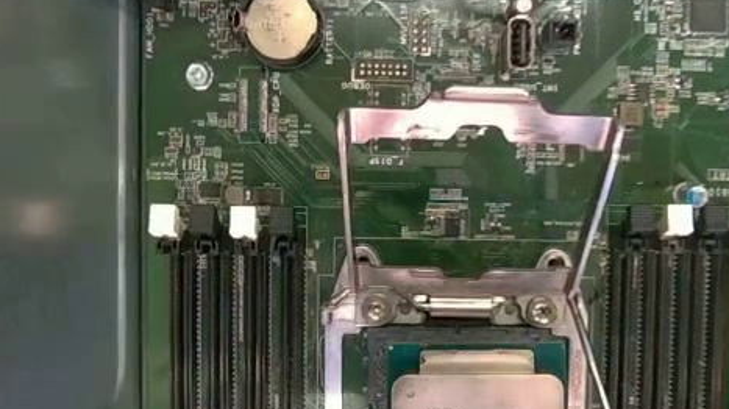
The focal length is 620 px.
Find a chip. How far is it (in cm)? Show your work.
Position in the image: (709, 7)
Edges: (689, 13), (728, 13)
Apparent size = 728 − 689 = 39 px
Actual size ≈ 1.2 cm
Distance = focal length × actual size / apparent size = 620 × 1.2 / 39 = 19.1 cm
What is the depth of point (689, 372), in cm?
18.0
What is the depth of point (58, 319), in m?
0.140
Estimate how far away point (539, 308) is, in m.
0.174
